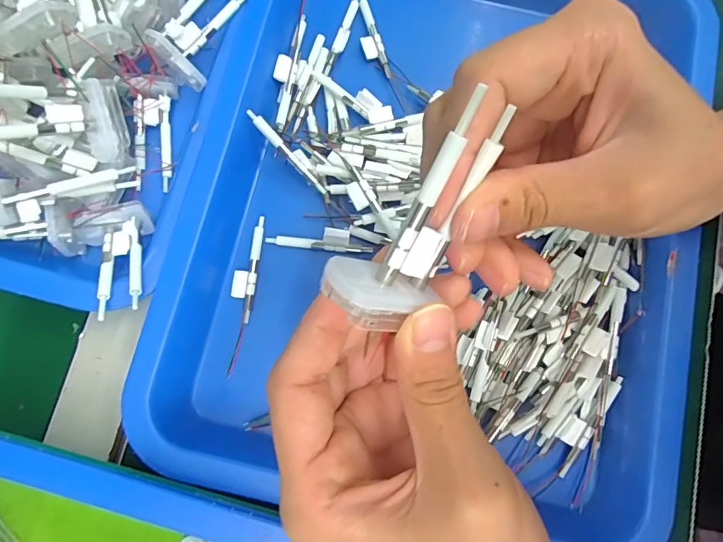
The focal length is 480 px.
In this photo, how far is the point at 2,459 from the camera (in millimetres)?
207

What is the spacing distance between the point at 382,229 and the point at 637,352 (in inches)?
5.85

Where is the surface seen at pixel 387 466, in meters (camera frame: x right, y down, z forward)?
(0.009, 0.065, 0.159)

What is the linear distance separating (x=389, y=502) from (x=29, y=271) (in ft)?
0.672

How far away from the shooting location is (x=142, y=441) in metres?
0.222

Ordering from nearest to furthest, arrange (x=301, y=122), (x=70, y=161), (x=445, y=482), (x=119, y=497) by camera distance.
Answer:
1. (x=445, y=482)
2. (x=119, y=497)
3. (x=70, y=161)
4. (x=301, y=122)

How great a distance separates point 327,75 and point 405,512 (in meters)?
0.245

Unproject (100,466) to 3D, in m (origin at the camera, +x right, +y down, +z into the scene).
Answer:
(-0.115, 0.086, 0.211)

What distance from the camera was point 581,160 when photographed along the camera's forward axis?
137 millimetres

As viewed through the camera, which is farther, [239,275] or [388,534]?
[239,275]

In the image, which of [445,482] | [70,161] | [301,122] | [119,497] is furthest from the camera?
[301,122]

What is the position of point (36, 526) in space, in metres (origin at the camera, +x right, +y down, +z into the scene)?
(-0.155, 0.122, 0.228)

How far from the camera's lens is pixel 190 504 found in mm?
206

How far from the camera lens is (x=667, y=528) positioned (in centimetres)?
22.1

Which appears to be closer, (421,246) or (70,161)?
(421,246)

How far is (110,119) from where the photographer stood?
22.5cm

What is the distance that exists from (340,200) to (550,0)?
18.4cm

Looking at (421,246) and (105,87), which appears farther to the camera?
(105,87)

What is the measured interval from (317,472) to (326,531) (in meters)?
0.015

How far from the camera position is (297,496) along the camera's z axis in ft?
0.435

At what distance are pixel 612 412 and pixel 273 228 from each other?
0.683ft

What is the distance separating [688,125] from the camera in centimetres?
13.3

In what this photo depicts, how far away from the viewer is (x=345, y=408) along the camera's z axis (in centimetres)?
15.9
